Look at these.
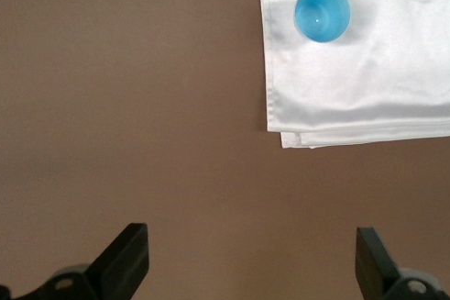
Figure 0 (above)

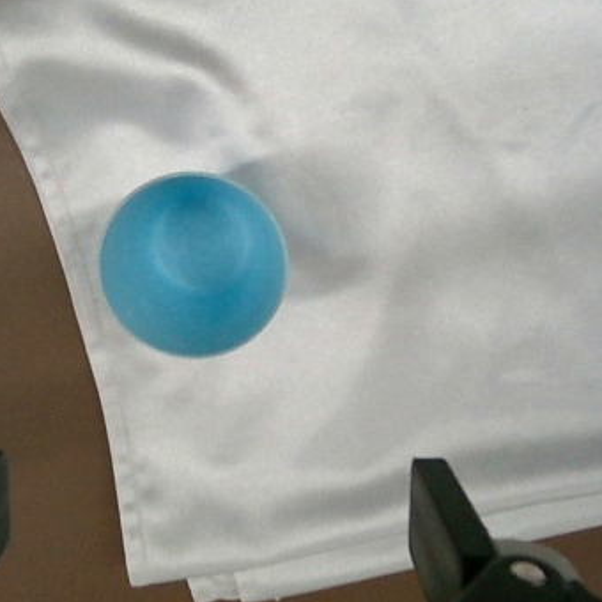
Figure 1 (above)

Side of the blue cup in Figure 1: left.
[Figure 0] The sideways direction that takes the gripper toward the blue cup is right.
